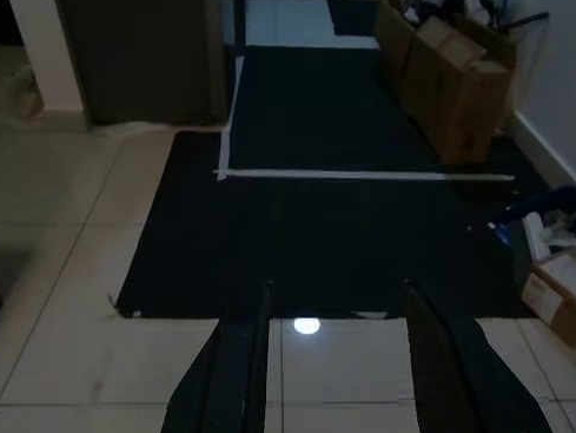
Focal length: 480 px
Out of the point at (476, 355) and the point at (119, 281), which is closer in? The point at (476, 355)
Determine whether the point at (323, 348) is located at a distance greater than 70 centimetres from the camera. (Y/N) Y
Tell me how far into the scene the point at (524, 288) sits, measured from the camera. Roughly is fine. 113 centimetres
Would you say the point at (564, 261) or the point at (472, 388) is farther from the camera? The point at (564, 261)
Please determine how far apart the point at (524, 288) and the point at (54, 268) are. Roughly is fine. 113 centimetres
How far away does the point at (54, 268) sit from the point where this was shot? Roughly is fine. 118 centimetres
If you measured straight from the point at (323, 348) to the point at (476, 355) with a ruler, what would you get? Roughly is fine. 97 centimetres
